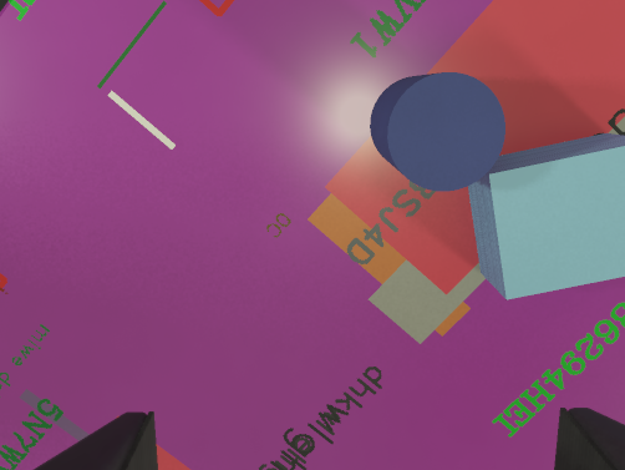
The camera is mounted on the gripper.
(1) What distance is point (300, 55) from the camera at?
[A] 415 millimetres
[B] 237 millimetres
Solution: B
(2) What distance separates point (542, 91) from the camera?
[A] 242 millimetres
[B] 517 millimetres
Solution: A
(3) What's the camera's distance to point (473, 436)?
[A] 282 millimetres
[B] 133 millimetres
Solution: A
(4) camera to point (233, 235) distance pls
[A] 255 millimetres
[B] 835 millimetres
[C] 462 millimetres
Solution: A
